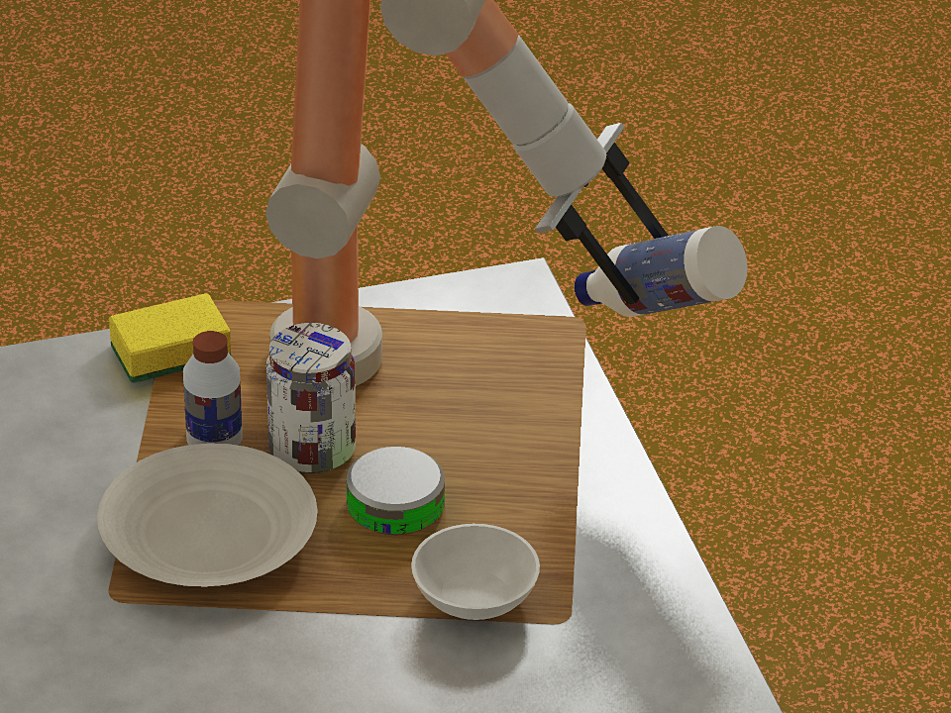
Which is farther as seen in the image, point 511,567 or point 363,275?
point 363,275

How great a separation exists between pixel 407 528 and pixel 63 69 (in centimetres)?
183.4

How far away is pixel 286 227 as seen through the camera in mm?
2829

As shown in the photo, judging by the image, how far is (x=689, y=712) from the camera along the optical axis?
8.554ft

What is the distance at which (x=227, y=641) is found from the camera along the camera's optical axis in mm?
2666

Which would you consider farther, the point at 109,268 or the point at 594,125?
the point at 594,125

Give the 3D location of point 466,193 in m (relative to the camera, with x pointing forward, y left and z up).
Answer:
(4.221, 0.012, 0.213)

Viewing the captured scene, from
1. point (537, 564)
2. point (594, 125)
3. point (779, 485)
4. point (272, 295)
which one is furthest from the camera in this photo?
point (594, 125)

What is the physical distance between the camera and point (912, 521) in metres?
3.72

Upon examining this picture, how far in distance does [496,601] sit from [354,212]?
37.2 cm

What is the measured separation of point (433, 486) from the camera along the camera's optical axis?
277.0 centimetres

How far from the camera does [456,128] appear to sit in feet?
14.24

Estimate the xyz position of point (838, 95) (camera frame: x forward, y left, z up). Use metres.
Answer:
(4.418, -0.497, 0.357)

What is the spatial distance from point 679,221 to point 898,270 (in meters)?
0.29

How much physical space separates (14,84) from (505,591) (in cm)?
190.7

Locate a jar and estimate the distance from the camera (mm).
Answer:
(311, 397), 2776 mm

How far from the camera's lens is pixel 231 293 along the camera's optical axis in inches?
159.14

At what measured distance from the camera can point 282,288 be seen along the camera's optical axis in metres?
4.05
